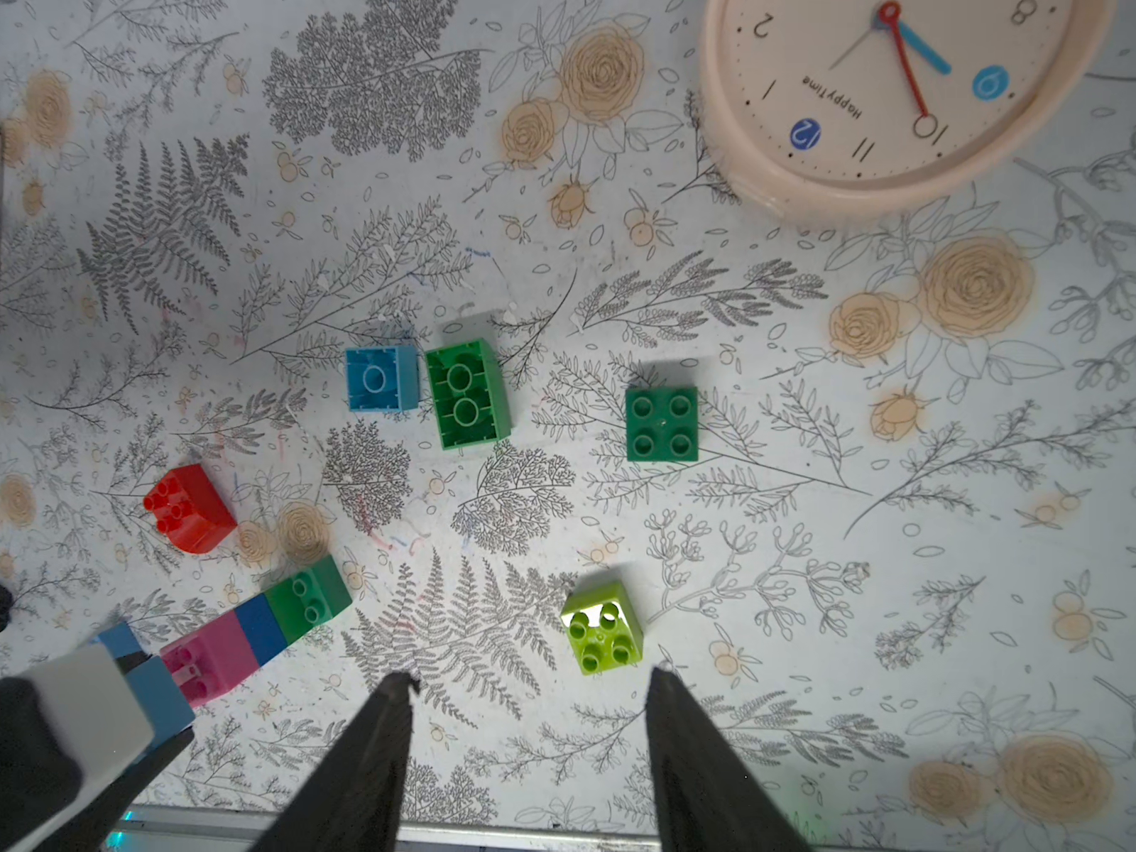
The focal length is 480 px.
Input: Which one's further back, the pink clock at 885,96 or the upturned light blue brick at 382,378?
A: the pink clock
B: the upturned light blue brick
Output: B
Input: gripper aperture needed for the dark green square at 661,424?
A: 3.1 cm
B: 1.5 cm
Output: A
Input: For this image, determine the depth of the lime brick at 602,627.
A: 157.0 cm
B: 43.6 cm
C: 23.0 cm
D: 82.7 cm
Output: C
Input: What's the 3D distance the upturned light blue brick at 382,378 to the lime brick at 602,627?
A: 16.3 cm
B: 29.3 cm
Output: A
